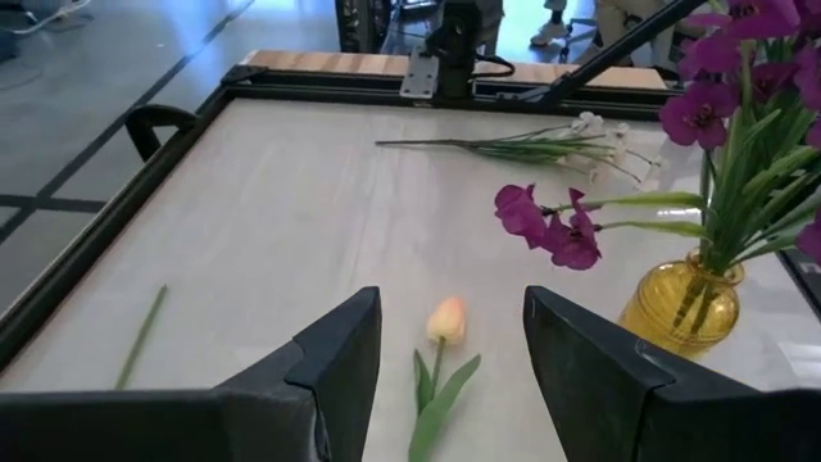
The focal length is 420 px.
If we only count the gripper's forward direction, how far is the peach tulip at pixel (445, 318) from the fingertips (m)?
0.215
